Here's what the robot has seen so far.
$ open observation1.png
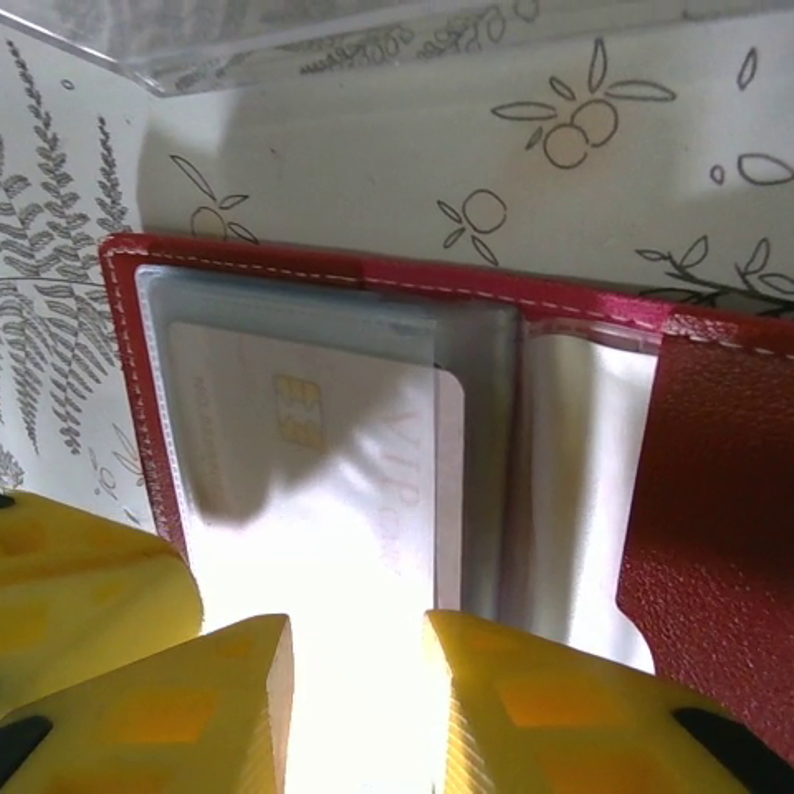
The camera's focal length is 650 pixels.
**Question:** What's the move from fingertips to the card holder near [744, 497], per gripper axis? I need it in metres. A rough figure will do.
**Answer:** 0.04 m right, 0.03 m up, 0.01 m back

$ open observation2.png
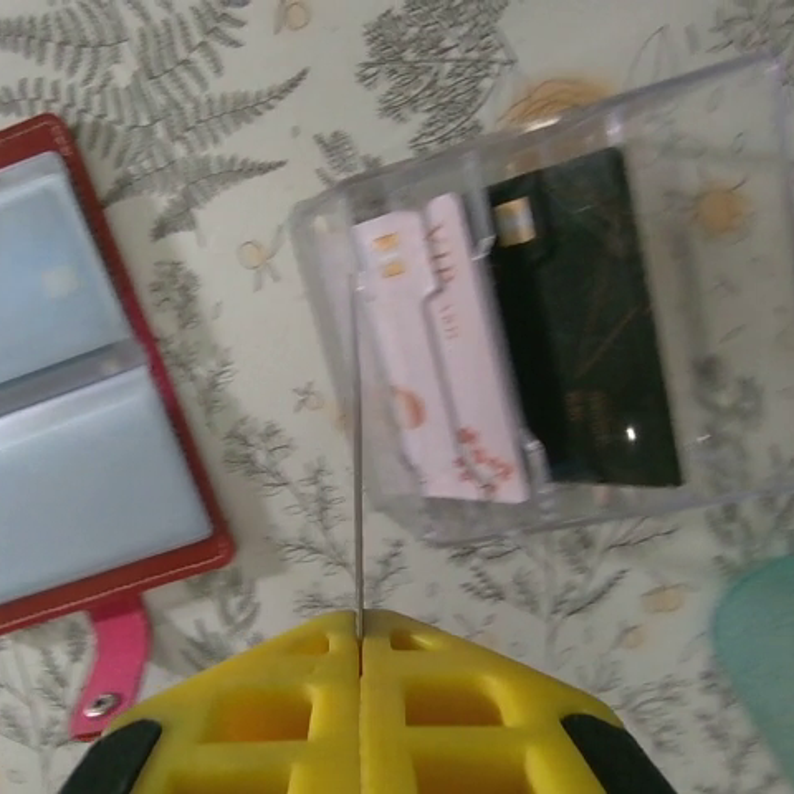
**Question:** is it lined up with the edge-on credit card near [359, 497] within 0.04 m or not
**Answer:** no

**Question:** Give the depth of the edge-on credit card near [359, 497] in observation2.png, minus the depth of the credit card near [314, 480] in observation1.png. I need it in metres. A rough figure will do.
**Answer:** 0.12 m

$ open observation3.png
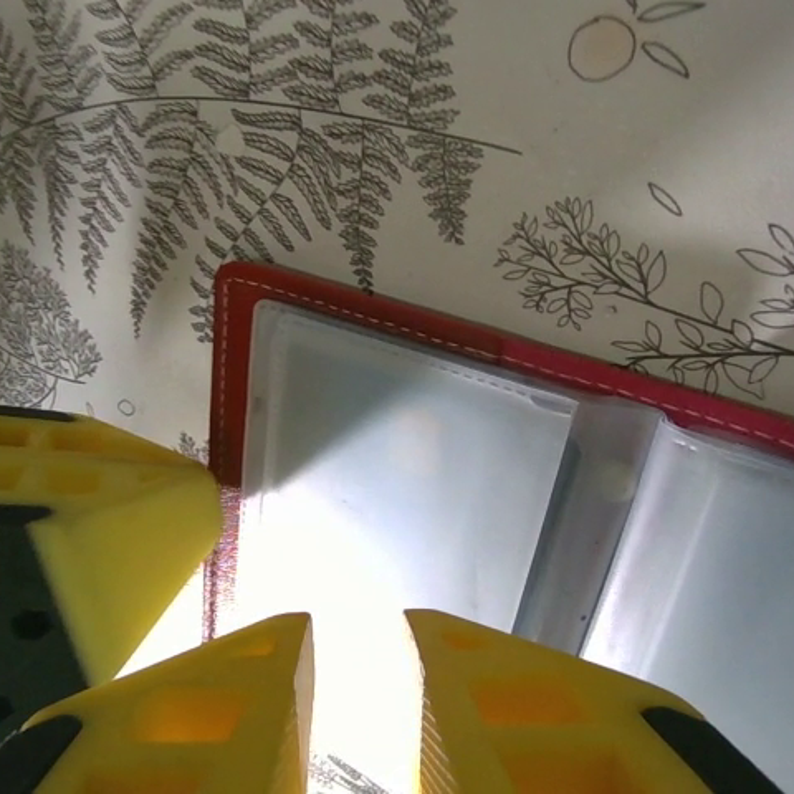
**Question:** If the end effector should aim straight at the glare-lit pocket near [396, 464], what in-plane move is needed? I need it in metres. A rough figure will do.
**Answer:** 0.01 m right, 0.01 m up

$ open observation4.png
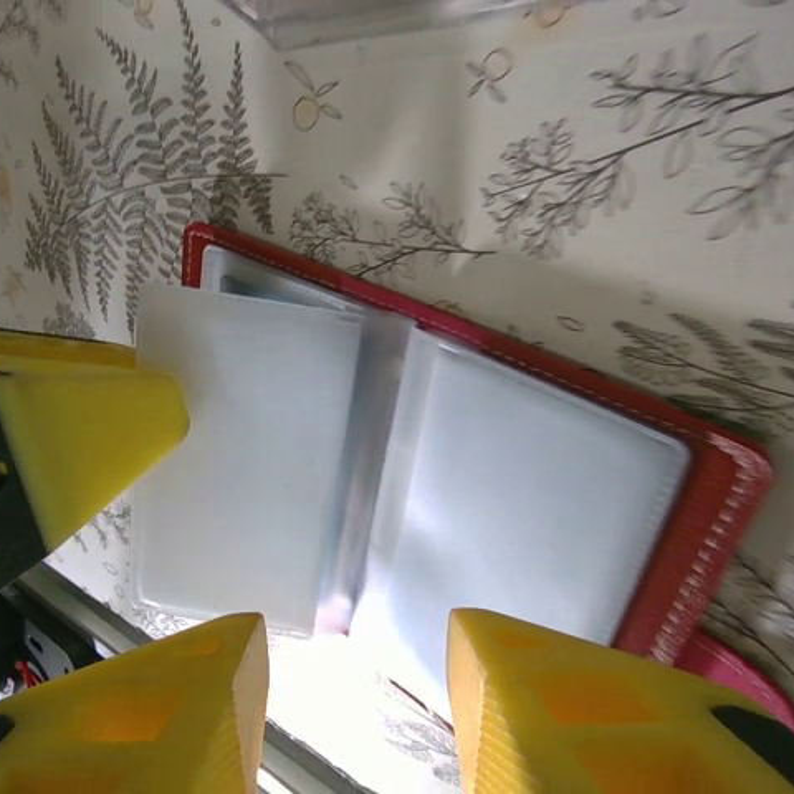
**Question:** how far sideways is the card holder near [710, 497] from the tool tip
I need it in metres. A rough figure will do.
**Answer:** 0.06 m right

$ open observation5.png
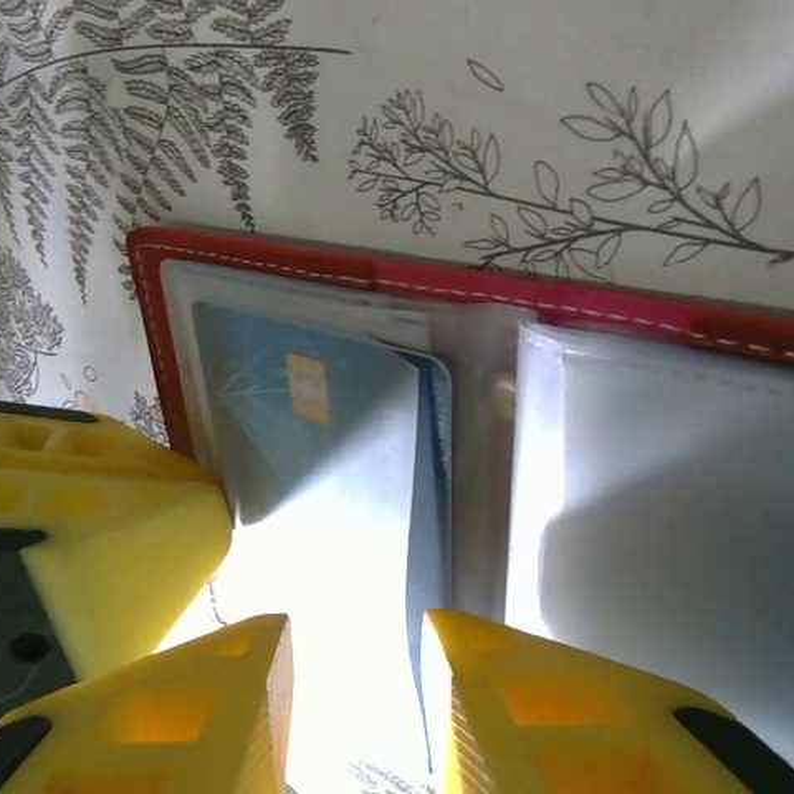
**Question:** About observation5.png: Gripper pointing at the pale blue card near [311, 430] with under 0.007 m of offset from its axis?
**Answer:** no

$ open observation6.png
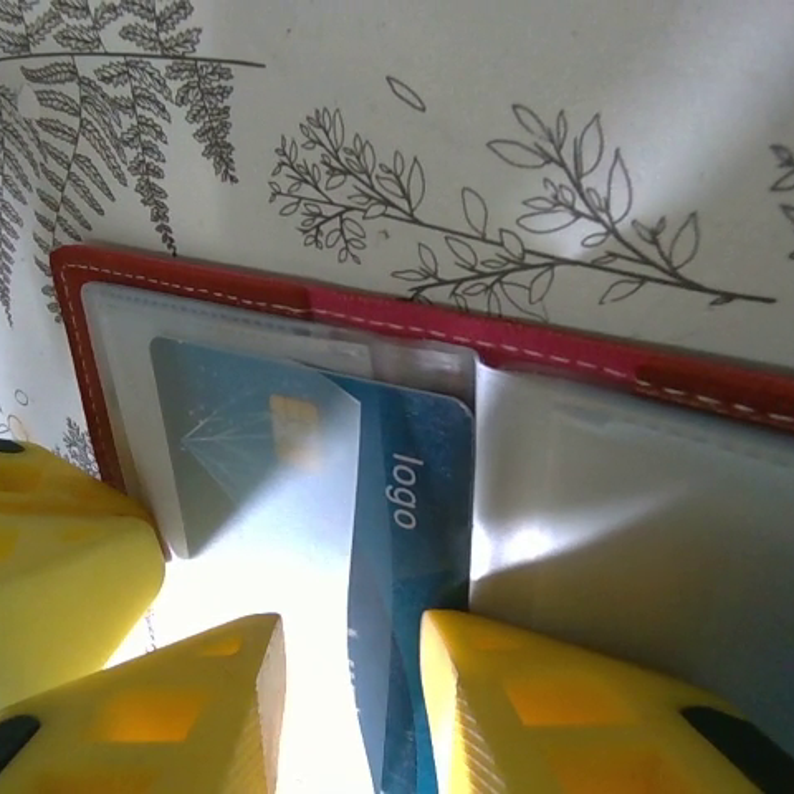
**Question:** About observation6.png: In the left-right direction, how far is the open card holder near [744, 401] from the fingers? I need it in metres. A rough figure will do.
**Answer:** 0.04 m right

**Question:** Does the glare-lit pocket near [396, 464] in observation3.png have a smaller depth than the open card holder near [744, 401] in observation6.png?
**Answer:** no

